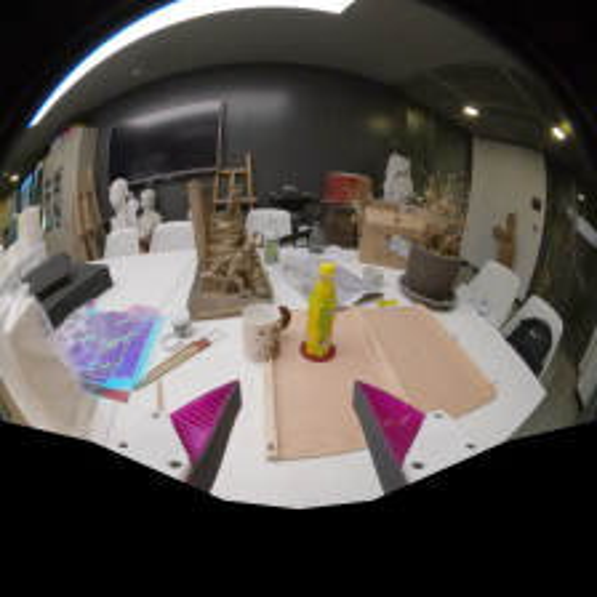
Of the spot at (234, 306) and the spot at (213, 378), the spot at (213, 378) is lower.
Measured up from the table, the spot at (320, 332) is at 0.083 m.
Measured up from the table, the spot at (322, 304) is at 0.154 m.
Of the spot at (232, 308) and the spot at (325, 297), the spot at (232, 308) is lower.
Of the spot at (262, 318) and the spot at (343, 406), the spot at (343, 406) is lower.
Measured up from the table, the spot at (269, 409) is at 0.020 m.
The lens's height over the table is 0.402 m.
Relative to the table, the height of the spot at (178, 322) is 0.052 m.
